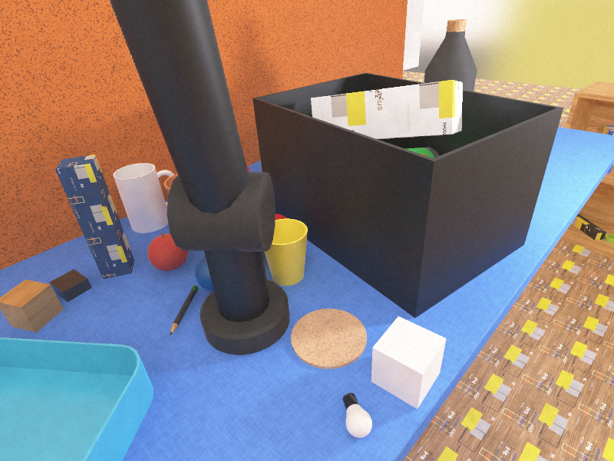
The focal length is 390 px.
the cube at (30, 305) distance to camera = 52.3 centimeters
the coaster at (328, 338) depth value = 49.0 centimeters
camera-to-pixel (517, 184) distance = 53.1 centimeters
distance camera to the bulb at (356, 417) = 37.7 centimeters
